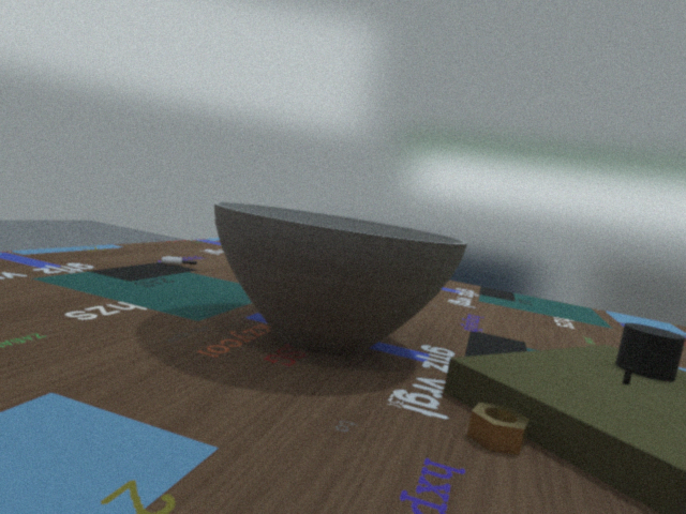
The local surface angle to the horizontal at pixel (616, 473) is 90 degrees.
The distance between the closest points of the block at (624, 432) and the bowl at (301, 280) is 4.0 centimetres.
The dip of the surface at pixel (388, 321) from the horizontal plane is 51 degrees.
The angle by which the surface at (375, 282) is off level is 63 degrees.
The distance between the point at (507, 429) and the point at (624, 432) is 5.2 centimetres.
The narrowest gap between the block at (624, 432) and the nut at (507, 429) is 0.6 centimetres.
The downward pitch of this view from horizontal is 7 degrees.
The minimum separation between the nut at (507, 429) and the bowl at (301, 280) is 7.6 centimetres.
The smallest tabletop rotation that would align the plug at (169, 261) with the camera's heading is 65 degrees.
